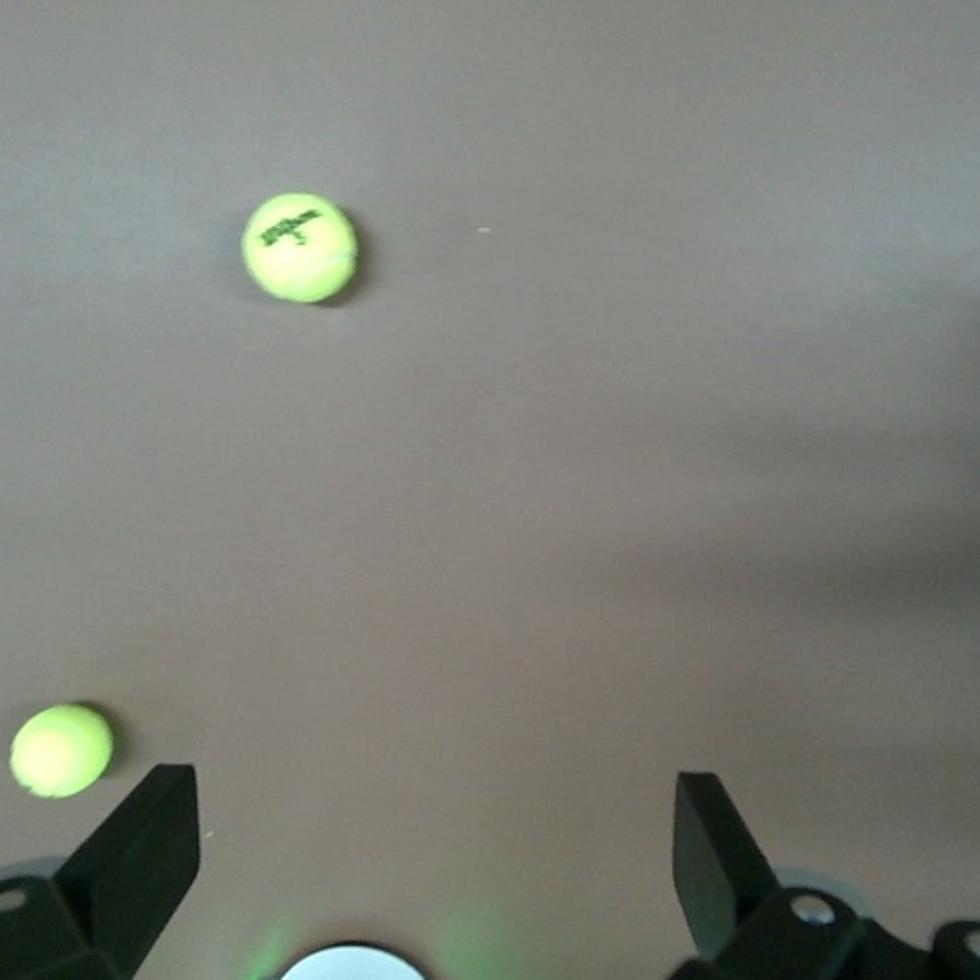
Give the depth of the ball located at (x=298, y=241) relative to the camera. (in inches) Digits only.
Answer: 19.9
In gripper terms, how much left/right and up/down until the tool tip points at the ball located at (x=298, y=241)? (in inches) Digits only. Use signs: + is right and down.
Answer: [-4.3, -7.9]
